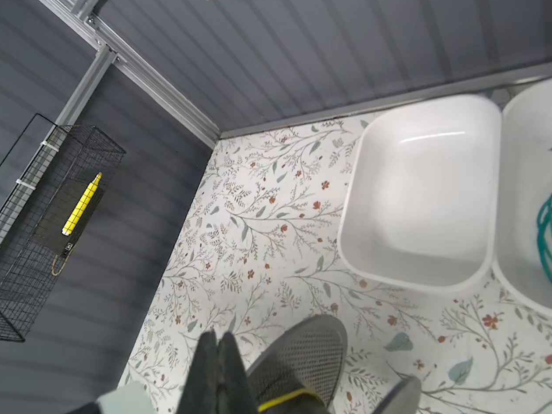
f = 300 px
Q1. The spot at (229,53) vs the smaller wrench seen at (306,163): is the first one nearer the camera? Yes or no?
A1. No smaller wrench visible

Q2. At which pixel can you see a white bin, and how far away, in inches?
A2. (428,135), 19 inches

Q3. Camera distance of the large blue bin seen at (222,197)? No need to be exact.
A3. Not found

